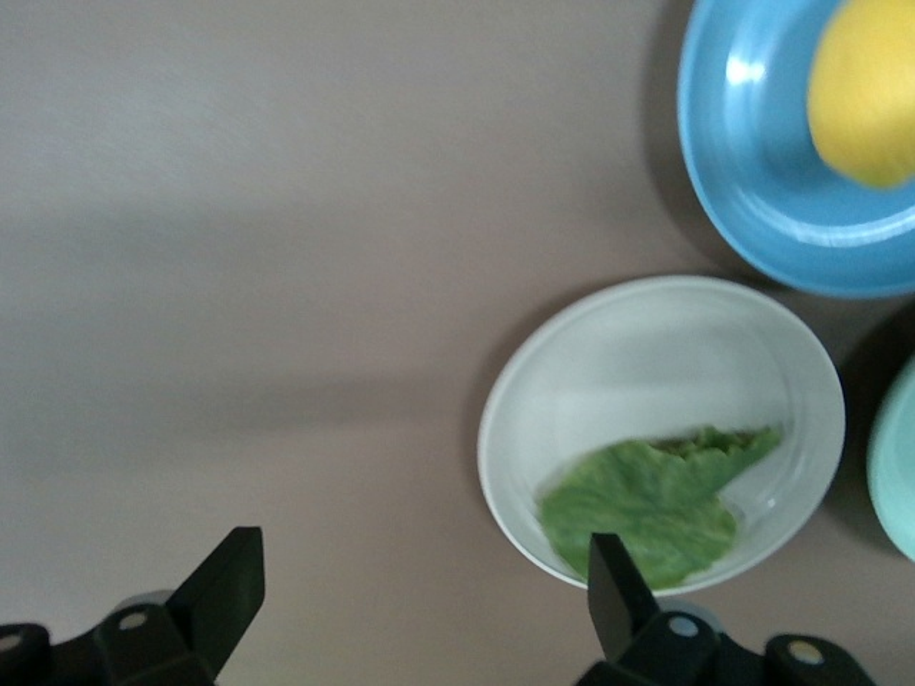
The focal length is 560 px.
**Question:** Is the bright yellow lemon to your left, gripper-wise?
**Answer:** No

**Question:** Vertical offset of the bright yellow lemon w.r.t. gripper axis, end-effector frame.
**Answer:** Up: 163 mm

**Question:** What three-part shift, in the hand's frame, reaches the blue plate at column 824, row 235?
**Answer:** Right: 193 mm, then up: 110 mm, then forward: 124 mm

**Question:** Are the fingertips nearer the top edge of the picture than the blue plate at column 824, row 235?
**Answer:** No

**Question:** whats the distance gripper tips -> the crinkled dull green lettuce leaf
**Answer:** 200 mm

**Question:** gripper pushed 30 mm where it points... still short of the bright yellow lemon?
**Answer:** Yes

